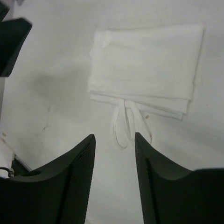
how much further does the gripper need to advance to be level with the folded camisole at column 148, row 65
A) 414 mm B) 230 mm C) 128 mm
C

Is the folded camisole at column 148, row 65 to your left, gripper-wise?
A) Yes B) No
B

